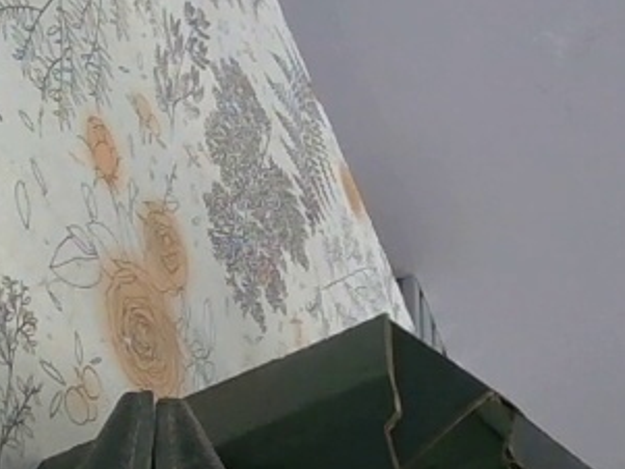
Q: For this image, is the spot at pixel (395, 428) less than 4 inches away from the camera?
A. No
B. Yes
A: A. No
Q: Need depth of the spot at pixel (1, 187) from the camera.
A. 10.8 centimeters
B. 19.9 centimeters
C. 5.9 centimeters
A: B. 19.9 centimeters
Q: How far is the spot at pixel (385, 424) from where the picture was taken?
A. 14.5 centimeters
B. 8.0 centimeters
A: A. 14.5 centimeters
